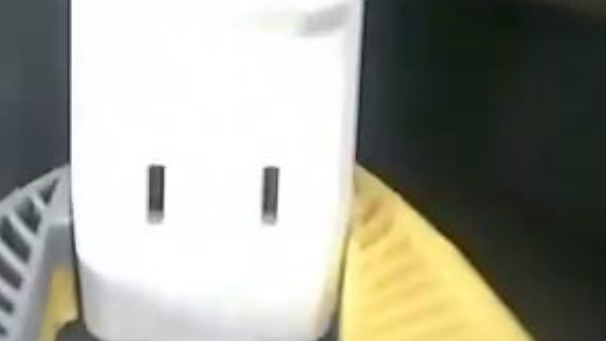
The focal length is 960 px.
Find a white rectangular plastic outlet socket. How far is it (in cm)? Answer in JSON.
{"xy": [209, 68], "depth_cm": 10.7}
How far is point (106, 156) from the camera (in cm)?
11.1
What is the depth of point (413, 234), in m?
0.11
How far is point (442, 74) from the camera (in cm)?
12.9
